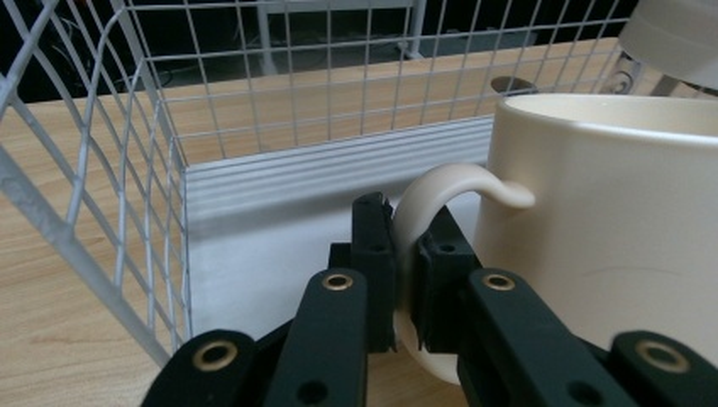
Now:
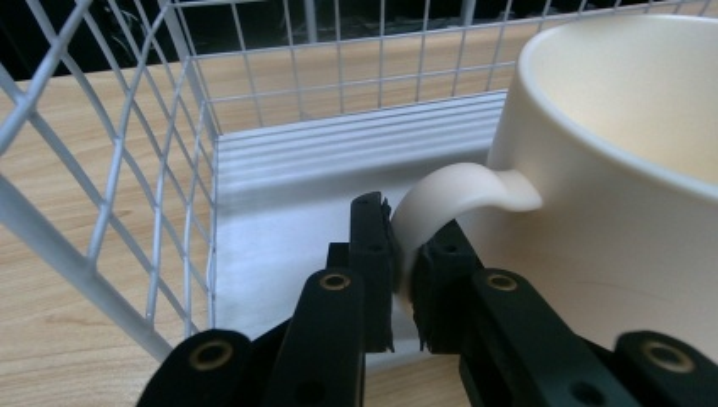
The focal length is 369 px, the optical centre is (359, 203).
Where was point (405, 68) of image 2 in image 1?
[353, 102]
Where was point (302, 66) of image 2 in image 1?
[260, 99]
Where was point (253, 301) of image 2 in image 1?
[224, 312]
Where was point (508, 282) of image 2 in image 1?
on the gripper
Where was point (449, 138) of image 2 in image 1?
[389, 167]
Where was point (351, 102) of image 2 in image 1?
[305, 133]
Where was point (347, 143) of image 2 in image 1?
[302, 173]
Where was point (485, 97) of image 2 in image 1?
[419, 130]
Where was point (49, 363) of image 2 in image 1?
[39, 378]
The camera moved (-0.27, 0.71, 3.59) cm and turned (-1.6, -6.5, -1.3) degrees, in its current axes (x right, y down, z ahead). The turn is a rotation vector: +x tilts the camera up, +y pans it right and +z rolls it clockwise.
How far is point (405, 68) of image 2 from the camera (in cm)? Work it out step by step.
Match in image 1: (353, 102)
Lens distortion: small
Without the rotation = (353, 102) rotated by (1.6, 6.5, 1.3) degrees = (398, 91)
Shift in y = 91 − 68 = 23 px
Pixels from centre = 91 − 203 = -112 px
Depth = (focal length × move down − pixels from centre × move ahead) ÷ shift = (369 × 0.71 − (-112) × 3.59) ÷ 23 = (261.99 − (-402.08)) ÷ 23 = 664.07 ÷ 23 = 28.9 cm
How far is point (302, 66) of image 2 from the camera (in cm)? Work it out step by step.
Match in image 1: (260, 99)
Lens distortion: small
Without the rotation = (260, 99) rotated by (1.6, 6.5, 1.3) degrees = (306, 89)
Shift in y = 89 − 66 = 23 px
Pixels from centre = 89 − 203 = -114 px
Depth = (focal length × move down − pixels from centre × move ahead) ÷ shift = (369 × 0.71 − (-114) × 3.59) ÷ 23 = (261.99 − (-409.26)) ÷ 23 = 671.25 ÷ 23 = 29.2 cm
